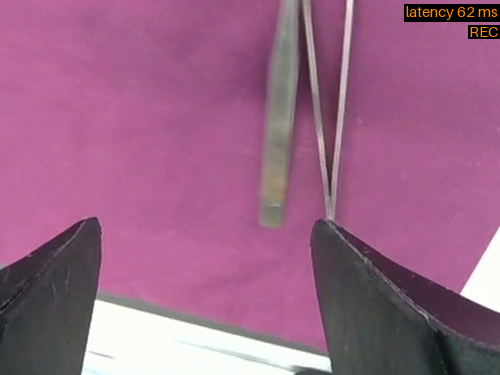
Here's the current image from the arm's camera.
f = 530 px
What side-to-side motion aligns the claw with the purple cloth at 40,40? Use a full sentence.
With respect to the gripper tips, the lateral displacement of the purple cloth at 40,40 is 2.7 inches left.
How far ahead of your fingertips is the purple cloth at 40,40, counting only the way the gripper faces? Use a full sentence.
Looking down the gripper's axis, the fingertips are behind the purple cloth at 40,40 by 3.7 inches.
